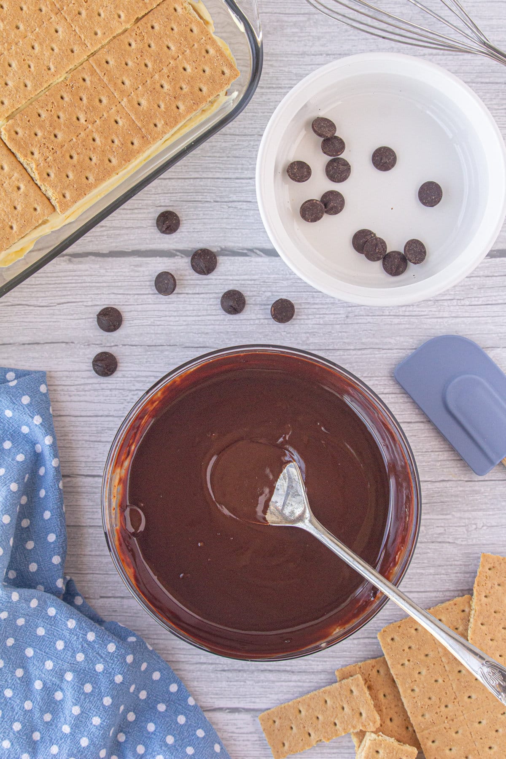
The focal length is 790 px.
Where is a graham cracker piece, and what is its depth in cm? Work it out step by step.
Position in the image: (382, 701)
Opposite edges: (362, 662), (415, 755)
Apparent span = √((415 − 362)² + (755 − 662)²) = 107 px
Real span ≈ 5.9 cm
Distance = focal length × real span / apparent span = 790 × 5.9 / 107 = 43.6 cm
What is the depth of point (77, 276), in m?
0.425
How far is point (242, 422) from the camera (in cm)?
39.9
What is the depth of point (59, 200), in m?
0.390
